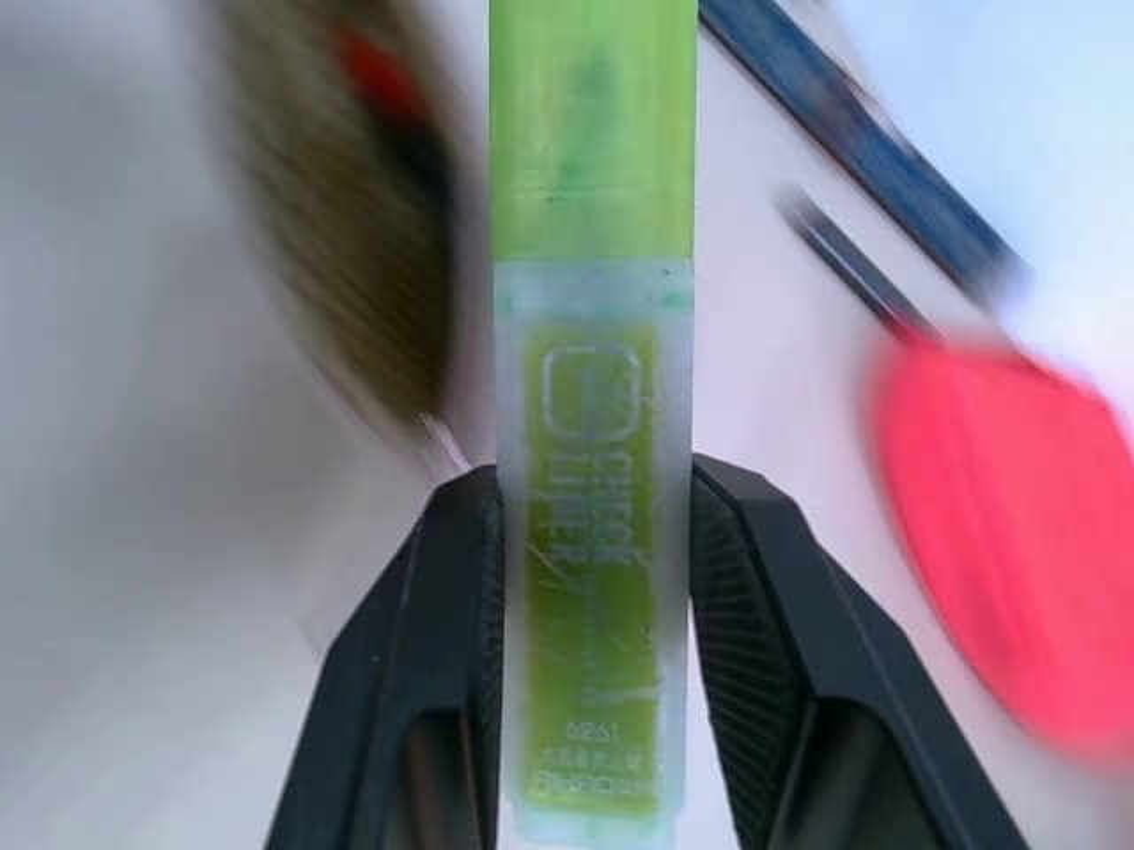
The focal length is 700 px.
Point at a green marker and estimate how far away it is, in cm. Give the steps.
Location: (592, 319)
Endpoints: (498, 424), (691, 424)
Size in the image = 691 − 498 = 193 px
True size ≈ 2.4 cm
Distance from the camera = focal length × true size / size in the image = 700 × 2.4 / 193 = 8.7 cm
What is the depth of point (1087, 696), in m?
0.333
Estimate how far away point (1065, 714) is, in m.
0.343
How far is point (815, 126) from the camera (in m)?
0.528
